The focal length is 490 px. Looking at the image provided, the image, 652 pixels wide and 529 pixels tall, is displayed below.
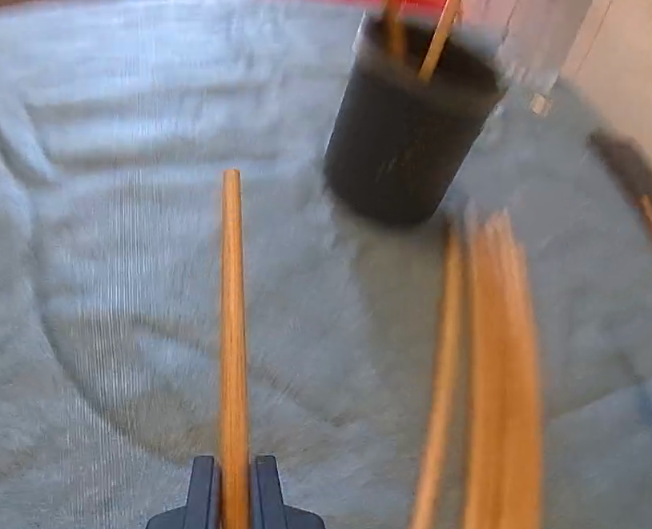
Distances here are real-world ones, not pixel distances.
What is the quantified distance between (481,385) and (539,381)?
0.137ft

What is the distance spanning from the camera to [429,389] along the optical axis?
0.718ft

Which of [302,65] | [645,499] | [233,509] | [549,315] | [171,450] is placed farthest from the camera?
[302,65]

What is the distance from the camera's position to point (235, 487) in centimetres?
10.4

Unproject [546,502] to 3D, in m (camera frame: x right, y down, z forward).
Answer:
(0.108, 0.104, 0.195)

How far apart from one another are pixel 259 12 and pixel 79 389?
0.42m

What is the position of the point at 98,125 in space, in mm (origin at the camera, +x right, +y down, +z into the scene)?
(-143, -96, 288)

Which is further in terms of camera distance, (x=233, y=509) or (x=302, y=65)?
(x=302, y=65)

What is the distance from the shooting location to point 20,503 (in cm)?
14.1

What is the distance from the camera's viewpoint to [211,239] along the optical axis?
244 millimetres

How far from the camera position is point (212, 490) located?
0.308 ft

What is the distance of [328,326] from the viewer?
22.7 cm

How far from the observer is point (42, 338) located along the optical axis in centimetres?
18.7

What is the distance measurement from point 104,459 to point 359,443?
10.3cm

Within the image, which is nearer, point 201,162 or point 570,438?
point 570,438

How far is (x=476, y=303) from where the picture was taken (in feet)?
0.84

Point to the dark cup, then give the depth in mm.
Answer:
(408, 131), 240 mm

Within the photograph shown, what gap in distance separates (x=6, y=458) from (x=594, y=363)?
0.998 ft
